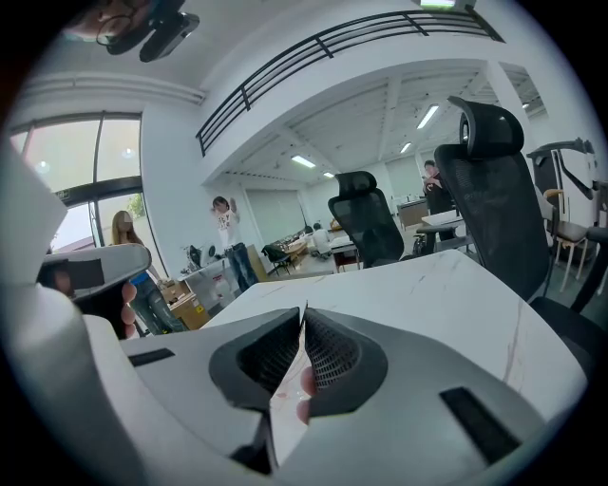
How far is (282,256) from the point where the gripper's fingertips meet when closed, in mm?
3399

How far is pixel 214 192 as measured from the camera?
2.75m

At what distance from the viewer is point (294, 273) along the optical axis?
3141 millimetres

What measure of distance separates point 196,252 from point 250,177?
2.78 meters

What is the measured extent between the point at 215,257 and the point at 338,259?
1.89 m

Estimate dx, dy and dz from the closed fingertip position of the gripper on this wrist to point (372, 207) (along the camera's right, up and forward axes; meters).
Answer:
(0.468, 0.278, 0.806)

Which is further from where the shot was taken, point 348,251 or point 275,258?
point 275,258

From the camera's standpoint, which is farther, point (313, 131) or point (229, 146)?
point (313, 131)

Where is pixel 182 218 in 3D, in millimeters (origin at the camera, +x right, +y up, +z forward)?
(-2188, 385, 2091)

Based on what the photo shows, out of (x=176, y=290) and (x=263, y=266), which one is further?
(x=263, y=266)

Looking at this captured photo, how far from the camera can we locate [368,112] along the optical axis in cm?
207.9

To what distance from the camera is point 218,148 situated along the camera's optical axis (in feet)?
6.67

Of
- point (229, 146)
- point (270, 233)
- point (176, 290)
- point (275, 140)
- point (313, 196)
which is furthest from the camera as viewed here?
point (313, 196)

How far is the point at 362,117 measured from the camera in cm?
223.2

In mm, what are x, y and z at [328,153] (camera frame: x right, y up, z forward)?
(657, 2502, 3720)

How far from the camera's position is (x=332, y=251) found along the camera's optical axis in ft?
6.03

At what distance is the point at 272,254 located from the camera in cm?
338.5

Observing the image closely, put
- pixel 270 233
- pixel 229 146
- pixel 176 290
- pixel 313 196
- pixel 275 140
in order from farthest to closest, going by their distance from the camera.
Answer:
pixel 313 196 > pixel 270 233 > pixel 275 140 > pixel 229 146 > pixel 176 290

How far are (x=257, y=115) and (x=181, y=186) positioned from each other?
6.221 feet

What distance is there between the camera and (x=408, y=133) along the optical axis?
3105mm

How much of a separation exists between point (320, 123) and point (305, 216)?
3583mm

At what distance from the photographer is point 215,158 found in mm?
2125

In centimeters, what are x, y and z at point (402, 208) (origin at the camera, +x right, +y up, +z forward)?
(259.9, 85.7, 336.9)

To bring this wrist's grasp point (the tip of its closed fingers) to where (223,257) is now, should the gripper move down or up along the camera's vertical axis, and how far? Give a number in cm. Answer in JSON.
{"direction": "down", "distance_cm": 22.3}

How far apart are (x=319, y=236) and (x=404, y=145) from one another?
448.9 centimetres

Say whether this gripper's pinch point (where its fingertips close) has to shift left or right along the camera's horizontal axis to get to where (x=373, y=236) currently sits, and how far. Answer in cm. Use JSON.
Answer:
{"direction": "right", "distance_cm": 44.1}

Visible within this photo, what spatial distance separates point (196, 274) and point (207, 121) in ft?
9.98
